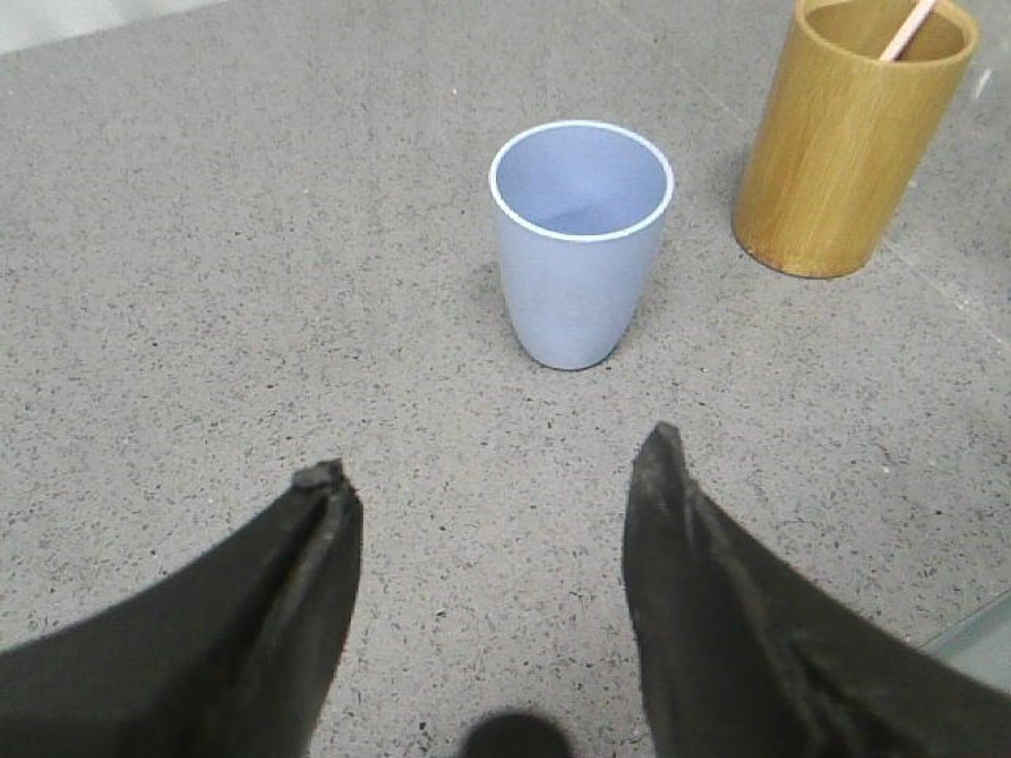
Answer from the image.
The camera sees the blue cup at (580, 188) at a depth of 14.7 inches.
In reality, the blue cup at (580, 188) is 2.7 inches wide.
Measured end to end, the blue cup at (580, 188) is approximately 4.5 inches.
